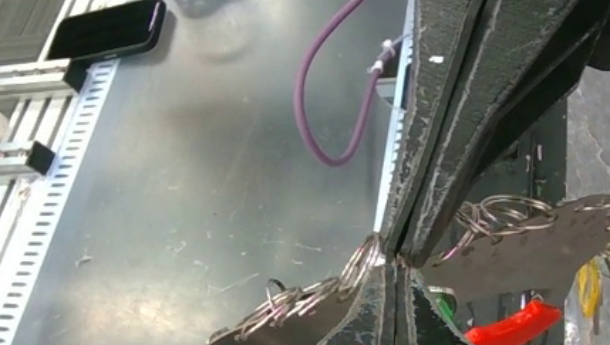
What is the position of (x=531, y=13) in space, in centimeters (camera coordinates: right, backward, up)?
(4.6, -12.1, 3.3)

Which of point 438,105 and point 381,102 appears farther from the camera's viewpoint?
point 381,102

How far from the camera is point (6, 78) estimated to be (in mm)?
780

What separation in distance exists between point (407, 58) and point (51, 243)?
395mm

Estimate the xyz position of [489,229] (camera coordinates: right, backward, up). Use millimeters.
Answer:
(54, -172, -16)

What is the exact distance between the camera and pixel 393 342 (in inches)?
3.79

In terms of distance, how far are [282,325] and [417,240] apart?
49 mm

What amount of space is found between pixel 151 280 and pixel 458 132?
1.599 feet

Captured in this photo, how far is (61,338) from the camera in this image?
58.6 centimetres

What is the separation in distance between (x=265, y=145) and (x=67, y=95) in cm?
27.7

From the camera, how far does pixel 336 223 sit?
533 mm

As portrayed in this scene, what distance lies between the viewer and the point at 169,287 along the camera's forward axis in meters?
0.567

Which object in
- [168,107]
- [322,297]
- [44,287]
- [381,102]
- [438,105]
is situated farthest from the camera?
[168,107]

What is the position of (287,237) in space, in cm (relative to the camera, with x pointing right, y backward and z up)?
(-1.3, -54.4, -5.8)

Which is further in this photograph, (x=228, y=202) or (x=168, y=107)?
(x=168, y=107)

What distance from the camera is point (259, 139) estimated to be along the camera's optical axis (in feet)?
2.009

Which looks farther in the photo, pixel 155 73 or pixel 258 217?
pixel 155 73

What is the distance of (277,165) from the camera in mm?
588

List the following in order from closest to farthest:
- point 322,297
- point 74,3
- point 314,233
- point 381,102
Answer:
point 322,297
point 314,233
point 381,102
point 74,3

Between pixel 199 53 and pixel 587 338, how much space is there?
501mm

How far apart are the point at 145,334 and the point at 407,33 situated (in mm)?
371

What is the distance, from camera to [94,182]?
2.198 ft

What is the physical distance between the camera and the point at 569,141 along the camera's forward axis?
0.487 metres
